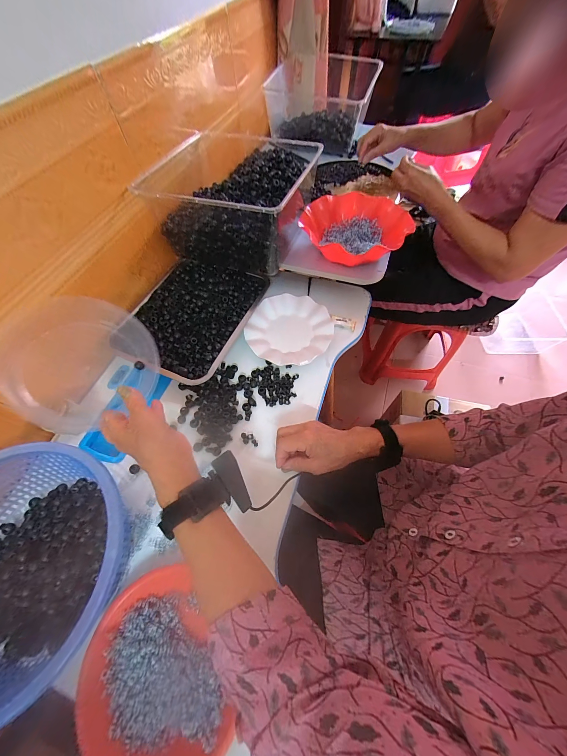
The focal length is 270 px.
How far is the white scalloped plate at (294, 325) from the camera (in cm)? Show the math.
Endpoints: (243, 329), (334, 329)
True size ≈ 19.4 cm
Apparent size = 334 - 243 = 91 px
Depth = focal length × true size / apparent size = 270 × 19.4 / 91 = 57.6 cm
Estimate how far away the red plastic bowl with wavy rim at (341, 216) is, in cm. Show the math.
Endpoints: (298, 224), (416, 225)
True size ≈ 25.5 cm
Apparent size = √((416 - 298)² + (225 - 224)²) = 118 px
Depth = focal length × true size / apparent size = 270 × 25.5 / 118 = 58.3 cm
